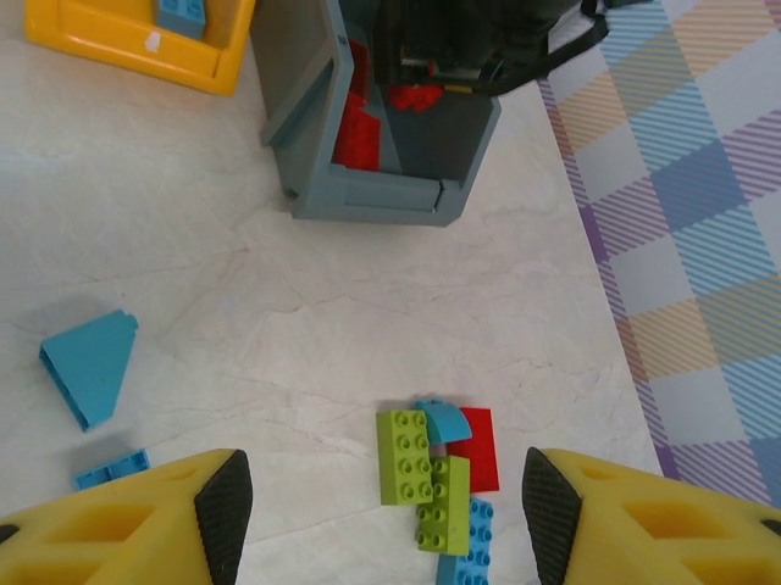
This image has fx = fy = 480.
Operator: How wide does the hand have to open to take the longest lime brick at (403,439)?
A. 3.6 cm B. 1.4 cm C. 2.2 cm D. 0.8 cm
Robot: A. 3.6 cm
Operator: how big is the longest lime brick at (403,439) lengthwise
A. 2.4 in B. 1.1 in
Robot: A. 2.4 in
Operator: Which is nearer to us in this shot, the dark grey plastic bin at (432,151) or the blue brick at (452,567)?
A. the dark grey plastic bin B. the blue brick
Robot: B. the blue brick
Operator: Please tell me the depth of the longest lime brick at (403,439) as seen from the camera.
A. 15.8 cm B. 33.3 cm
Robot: B. 33.3 cm
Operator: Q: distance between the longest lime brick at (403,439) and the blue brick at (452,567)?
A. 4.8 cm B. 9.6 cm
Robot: B. 9.6 cm
